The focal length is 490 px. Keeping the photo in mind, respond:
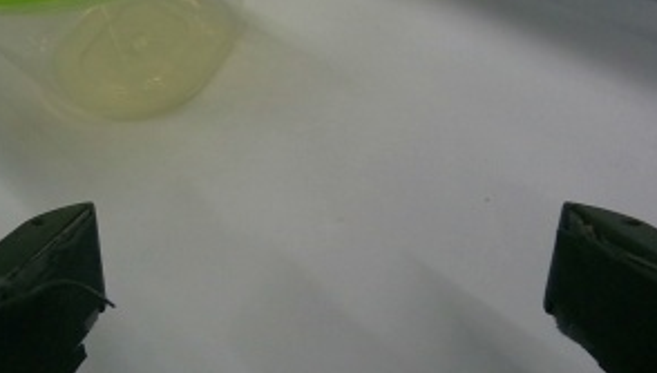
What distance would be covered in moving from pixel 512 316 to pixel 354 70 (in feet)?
0.301

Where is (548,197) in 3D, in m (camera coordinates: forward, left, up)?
(0.141, -0.061, -0.003)

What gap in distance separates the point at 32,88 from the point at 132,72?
3.9cm

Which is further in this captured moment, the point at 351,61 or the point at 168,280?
the point at 351,61

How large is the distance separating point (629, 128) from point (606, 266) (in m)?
0.090

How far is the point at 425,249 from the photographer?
13.4 cm

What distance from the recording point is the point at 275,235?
0.137m

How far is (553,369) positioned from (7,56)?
0.689 feet

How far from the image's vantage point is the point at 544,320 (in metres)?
0.124

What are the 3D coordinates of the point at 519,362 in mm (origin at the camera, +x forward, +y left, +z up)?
(119, -45, -42)

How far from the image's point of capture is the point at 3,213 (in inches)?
5.66

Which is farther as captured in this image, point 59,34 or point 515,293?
point 59,34

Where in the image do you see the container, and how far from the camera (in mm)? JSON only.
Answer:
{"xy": [99, 32], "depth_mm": 184}

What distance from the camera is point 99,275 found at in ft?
0.275

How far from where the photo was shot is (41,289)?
0.066 meters

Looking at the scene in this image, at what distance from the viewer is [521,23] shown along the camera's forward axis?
0.175 m

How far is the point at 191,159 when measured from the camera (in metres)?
0.151

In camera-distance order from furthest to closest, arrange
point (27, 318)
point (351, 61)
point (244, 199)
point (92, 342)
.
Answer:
point (351, 61) → point (244, 199) → point (92, 342) → point (27, 318)
